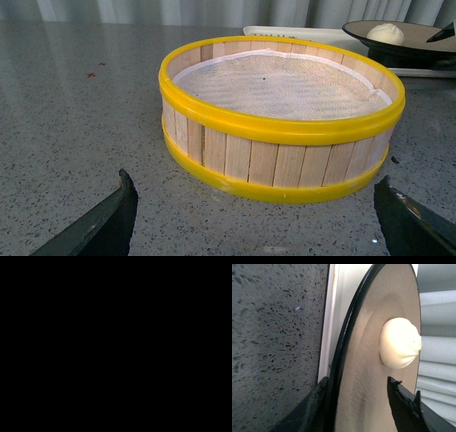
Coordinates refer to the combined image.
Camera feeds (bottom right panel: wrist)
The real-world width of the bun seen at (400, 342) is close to 4.2 cm.
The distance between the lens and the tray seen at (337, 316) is 12.1 cm.
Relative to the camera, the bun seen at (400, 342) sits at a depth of 13.7 cm.
